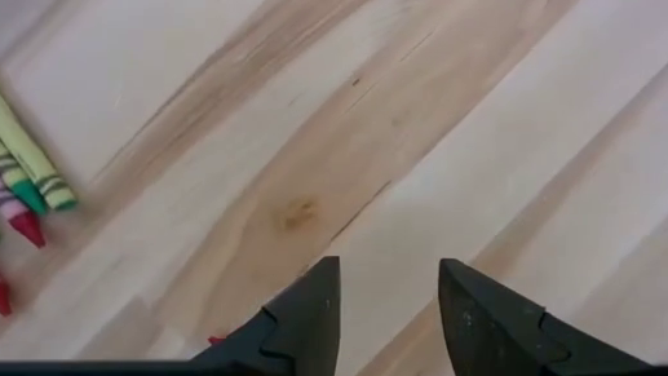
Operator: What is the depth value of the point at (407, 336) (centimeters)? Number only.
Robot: 16.9
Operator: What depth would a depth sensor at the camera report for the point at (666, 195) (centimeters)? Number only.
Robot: 16.6
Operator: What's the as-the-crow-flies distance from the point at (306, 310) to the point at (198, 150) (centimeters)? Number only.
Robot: 11.1
